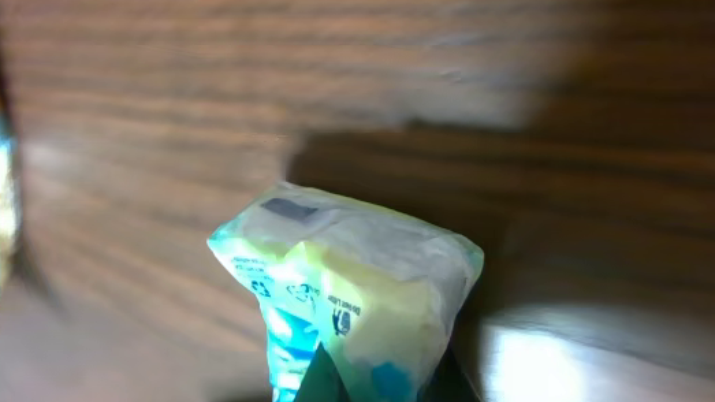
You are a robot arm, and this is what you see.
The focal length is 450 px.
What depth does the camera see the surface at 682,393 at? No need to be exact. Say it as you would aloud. seventy-nine millimetres
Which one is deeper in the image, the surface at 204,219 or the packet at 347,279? the surface at 204,219
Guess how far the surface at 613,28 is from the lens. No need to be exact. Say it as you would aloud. sixty-three millimetres
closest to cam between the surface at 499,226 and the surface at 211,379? the surface at 499,226
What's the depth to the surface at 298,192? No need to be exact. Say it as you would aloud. one hundred millimetres
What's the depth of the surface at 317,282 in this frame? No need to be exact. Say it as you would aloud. eighty-one millimetres
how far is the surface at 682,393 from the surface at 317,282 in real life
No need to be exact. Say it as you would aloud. seventy millimetres
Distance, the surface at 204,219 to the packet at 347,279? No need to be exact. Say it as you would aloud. sixty-six millimetres
